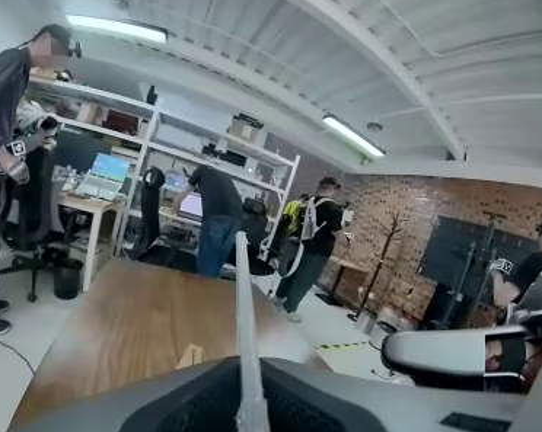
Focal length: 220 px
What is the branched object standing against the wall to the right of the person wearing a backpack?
It is a coat stand.
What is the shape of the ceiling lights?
Long and narrow, like bars.
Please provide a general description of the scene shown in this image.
The image shows an indoor workspace with a wooden table in the foreground and several people standing around the room. Desks with laptops and metal shelving stand on the left, while a brick wall with a coat stand is visible on the right. Bright strip lights hang from the pale ceiling.
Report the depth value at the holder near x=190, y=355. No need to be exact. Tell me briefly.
Roughly 0.3 metres from the viewpoint.
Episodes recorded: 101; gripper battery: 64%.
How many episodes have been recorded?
A total of 101 episodes have been recorded.
